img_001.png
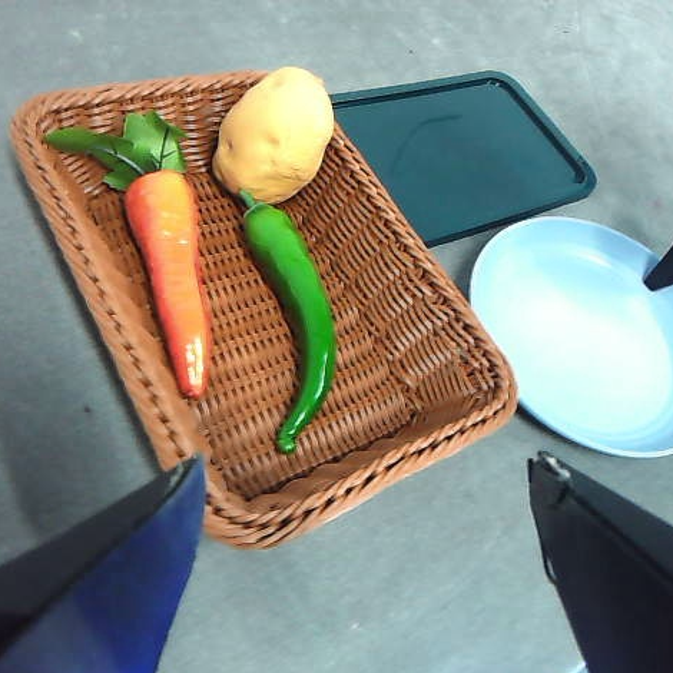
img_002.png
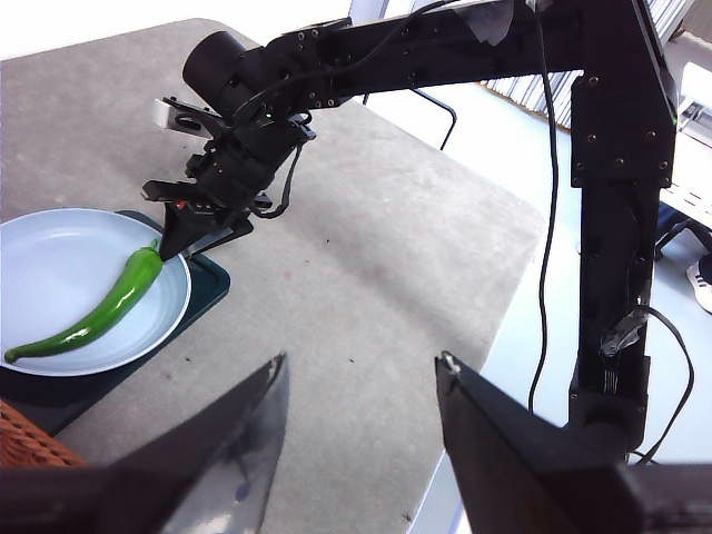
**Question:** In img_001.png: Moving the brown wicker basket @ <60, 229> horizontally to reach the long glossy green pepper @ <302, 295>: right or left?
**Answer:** right

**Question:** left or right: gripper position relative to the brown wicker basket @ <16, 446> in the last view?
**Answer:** right

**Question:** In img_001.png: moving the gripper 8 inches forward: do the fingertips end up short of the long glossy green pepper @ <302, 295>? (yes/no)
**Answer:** yes

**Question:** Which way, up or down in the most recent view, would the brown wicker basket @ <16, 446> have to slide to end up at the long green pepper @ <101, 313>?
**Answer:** up

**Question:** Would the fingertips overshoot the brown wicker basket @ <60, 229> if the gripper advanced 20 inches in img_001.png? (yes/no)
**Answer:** yes

